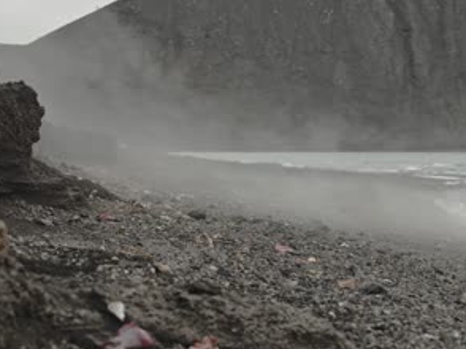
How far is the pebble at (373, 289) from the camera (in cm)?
777.0
